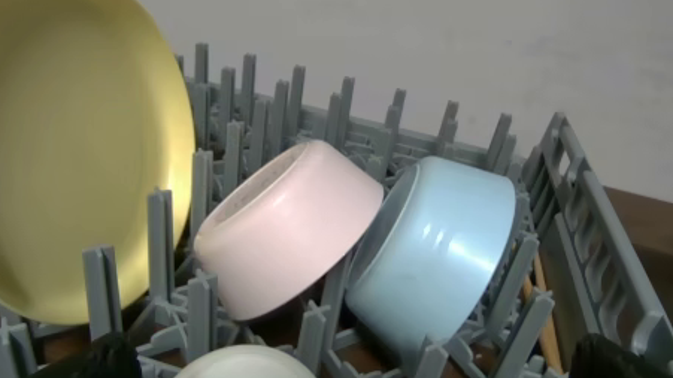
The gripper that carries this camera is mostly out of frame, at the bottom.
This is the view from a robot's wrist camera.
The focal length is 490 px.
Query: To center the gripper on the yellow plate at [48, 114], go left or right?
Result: That's left.
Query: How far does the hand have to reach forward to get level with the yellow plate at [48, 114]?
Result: About 6.7 inches.
